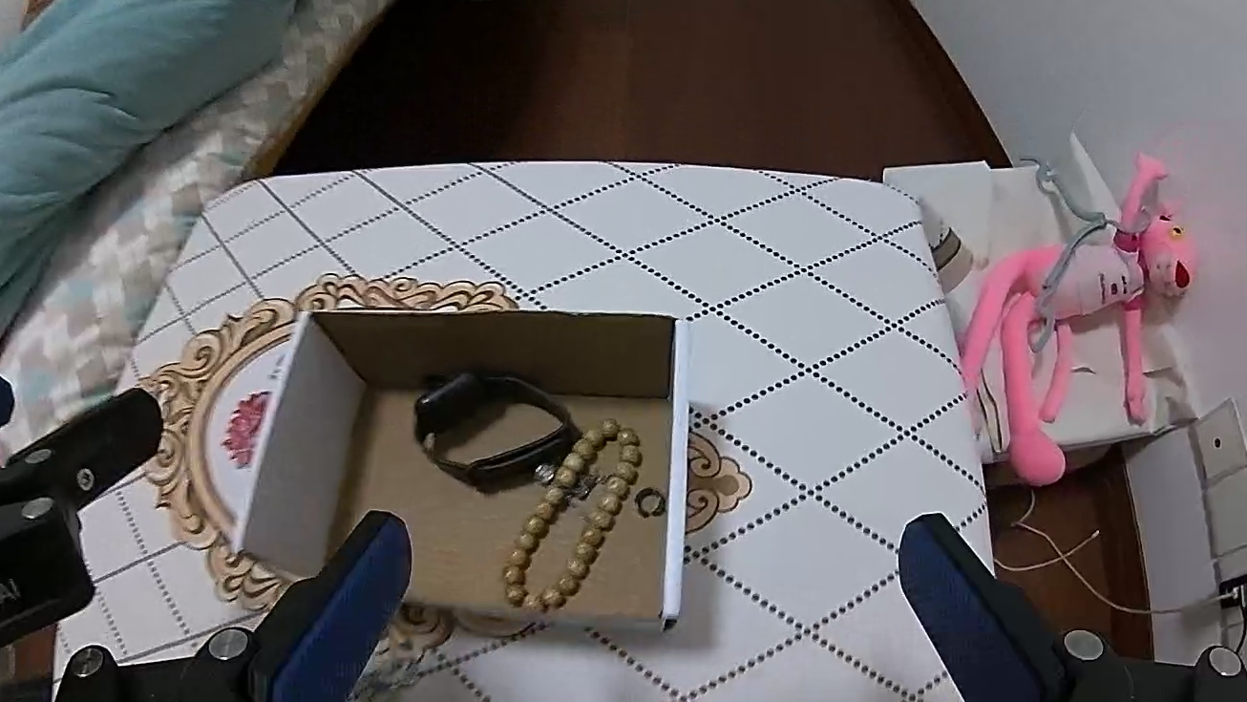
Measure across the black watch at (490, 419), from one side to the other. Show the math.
Physical span ≈ 5.5 cm
Opposite edges: (470, 372), (516, 478)
Span in pixels = sqrt((516 - 470)^2 + (478 - 372)^2) = 116 px
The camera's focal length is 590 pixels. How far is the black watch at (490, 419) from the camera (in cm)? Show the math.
Depth = focal length * physical span / span in pixels = 590 * 5.5 / 116 = 28.0 cm
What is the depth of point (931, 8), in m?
1.183
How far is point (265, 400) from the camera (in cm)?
29.8
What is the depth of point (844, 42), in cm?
129.6
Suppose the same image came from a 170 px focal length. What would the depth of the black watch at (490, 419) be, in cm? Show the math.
Depth = focal length * physical span / span in pixels = 170 * 5.5 / 116 = 8.1 cm
